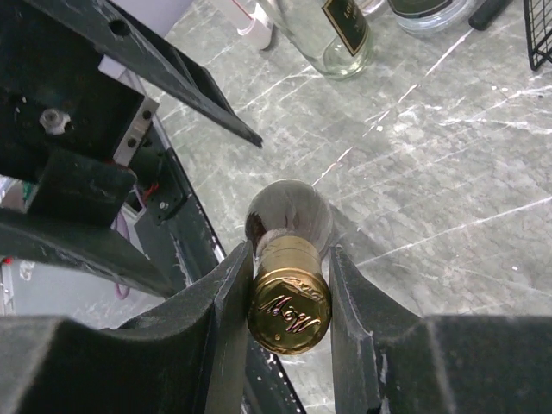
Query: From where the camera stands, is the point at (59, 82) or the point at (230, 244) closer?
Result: The point at (59, 82), by the look of it.
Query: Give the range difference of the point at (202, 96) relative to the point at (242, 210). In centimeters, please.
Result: That's about -32.8 cm.
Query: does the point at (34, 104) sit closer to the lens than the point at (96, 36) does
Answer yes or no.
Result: no
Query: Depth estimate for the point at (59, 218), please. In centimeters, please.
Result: Depth: 22.1 cm.
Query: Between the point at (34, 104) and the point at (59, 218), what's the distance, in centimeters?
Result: roughly 6.2 cm
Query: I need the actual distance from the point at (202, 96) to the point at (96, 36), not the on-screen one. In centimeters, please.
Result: Roughly 5.2 cm in a straight line.
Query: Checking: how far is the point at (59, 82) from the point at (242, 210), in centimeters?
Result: 33.0 cm or so.
